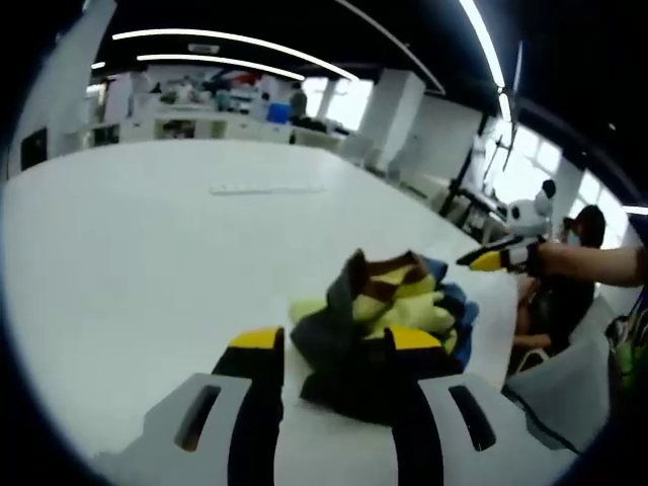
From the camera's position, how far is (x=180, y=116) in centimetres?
148.9

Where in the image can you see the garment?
(380, 329)

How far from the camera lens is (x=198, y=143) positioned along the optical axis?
0.684 meters

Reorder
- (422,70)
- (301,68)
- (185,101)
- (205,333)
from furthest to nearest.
1. (301,68)
2. (185,101)
3. (422,70)
4. (205,333)

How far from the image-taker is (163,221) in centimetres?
26.3

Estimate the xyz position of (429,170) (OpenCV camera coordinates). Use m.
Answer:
(2.161, -1.501, 4.264)

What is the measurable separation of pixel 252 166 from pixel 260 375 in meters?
0.609

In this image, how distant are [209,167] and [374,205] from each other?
1.567 ft

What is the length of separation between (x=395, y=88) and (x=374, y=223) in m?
4.482

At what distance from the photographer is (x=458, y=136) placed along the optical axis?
3689 mm

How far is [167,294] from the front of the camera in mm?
174

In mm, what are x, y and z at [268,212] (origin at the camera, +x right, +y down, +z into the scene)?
(-118, -49, 388)

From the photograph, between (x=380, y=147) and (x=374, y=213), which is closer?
(x=374, y=213)

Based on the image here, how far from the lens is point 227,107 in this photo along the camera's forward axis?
14.280 ft

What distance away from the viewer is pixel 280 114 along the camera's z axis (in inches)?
90.88

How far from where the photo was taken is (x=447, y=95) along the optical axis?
361.7 centimetres

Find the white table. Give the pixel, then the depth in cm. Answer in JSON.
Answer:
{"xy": [152, 263], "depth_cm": 19.4}

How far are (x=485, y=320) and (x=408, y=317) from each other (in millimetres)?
238

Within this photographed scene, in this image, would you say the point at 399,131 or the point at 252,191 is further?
the point at 399,131
